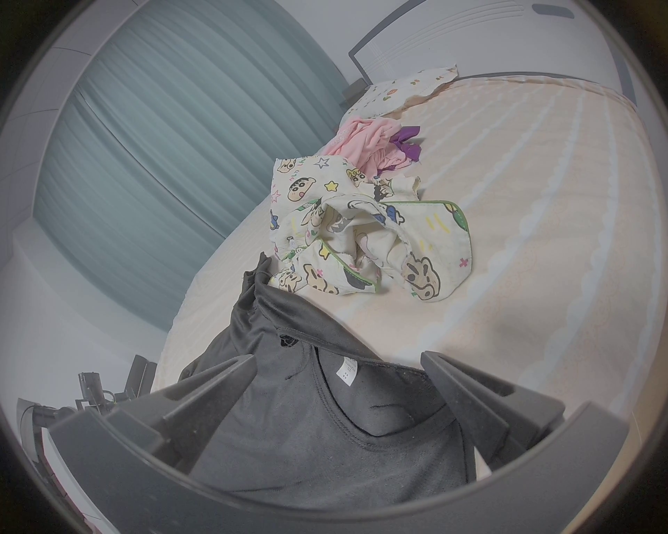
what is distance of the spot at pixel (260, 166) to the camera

roughly 127.8 centimetres

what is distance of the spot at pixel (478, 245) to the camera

roughly 14.2 centimetres

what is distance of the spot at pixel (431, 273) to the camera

roughly 13.8 centimetres

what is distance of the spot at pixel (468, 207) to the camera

roughly 17.1 centimetres

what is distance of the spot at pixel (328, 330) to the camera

roughly 17.5 centimetres

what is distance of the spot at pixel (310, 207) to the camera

roughly 25.1 centimetres

